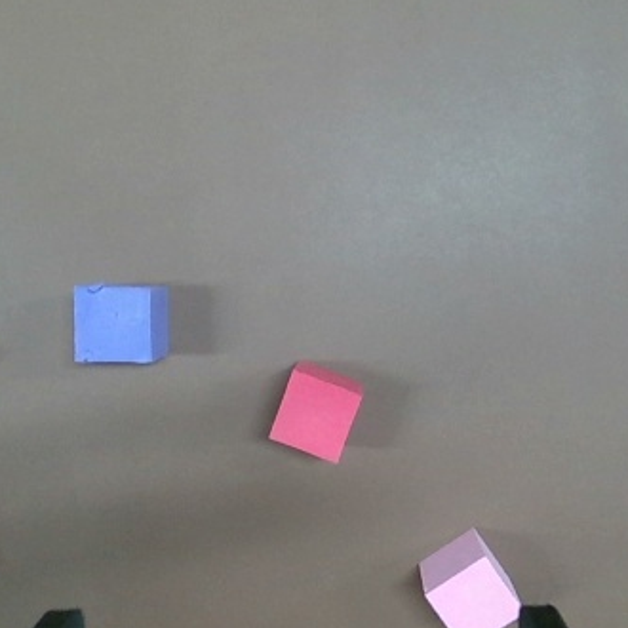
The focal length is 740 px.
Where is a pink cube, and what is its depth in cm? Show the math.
Location: (469, 588)
Opposite edges: (436, 612), (501, 569)
Apparent size = sqrt((501 - 436)**2 + (612 - 569)**2) = 78 px
True size ~ 6.3 cm
Depth = focal length * true size / apparent size = 740 * 6.3 / 78 = 59.8 cm
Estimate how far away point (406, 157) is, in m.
0.616
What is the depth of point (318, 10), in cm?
60.3
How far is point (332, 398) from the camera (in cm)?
58.0
